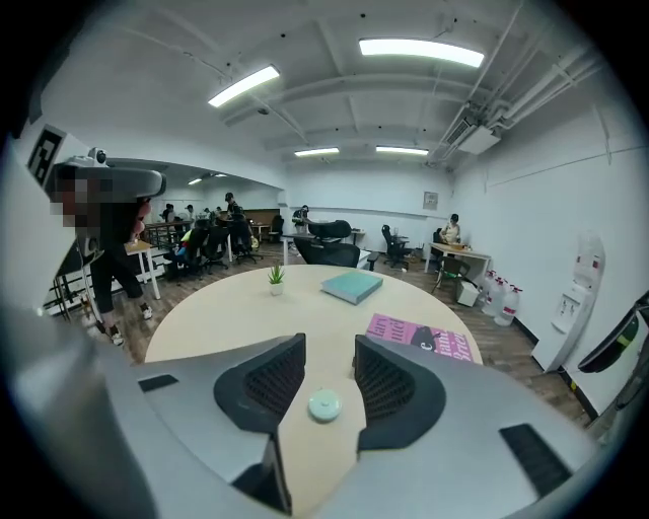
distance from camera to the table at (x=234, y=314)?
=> 41.5 centimeters
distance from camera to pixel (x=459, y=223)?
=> 331.9 centimeters
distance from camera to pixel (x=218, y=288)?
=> 57.0 centimeters
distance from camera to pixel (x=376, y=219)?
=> 480.5 centimeters
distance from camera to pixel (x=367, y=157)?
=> 406.8 centimeters
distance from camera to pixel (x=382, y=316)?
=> 37.5 centimeters
